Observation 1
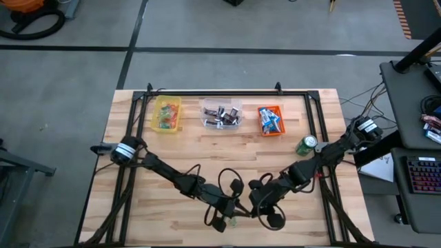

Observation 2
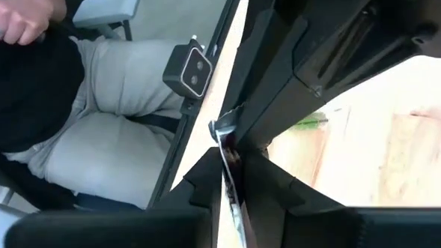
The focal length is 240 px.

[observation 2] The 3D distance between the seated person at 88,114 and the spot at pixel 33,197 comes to 267 mm.
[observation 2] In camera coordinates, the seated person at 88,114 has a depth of 637 mm.
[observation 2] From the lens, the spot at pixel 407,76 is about 216 mm away.
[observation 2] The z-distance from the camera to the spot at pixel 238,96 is 96 mm.
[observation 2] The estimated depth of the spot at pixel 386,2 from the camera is 74 mm.
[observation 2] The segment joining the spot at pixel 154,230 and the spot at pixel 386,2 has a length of 88 mm.
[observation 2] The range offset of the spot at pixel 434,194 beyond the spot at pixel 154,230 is 148 mm.
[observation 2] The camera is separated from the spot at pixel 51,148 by 611 mm.
